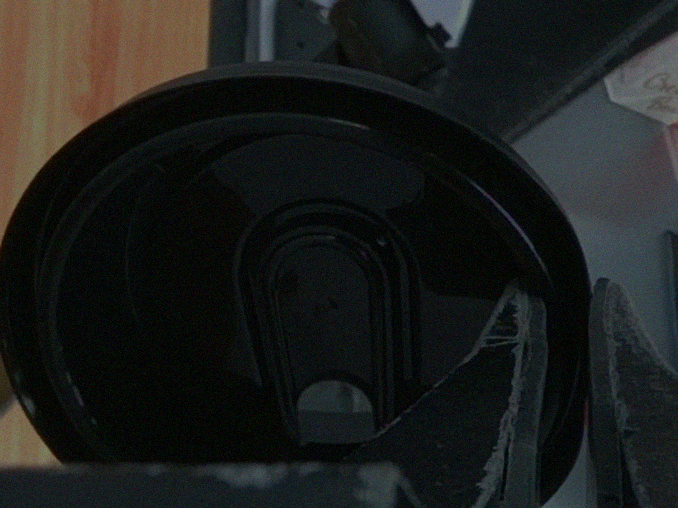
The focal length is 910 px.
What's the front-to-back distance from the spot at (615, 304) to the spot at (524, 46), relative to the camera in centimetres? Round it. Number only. 6
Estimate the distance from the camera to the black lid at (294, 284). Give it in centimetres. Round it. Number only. 16
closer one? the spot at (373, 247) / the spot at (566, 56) spot at (373, 247)
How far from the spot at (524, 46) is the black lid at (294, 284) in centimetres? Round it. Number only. 7
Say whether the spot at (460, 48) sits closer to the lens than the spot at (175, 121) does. No
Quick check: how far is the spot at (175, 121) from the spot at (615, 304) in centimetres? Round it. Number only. 7
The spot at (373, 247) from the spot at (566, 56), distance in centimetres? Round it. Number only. 6
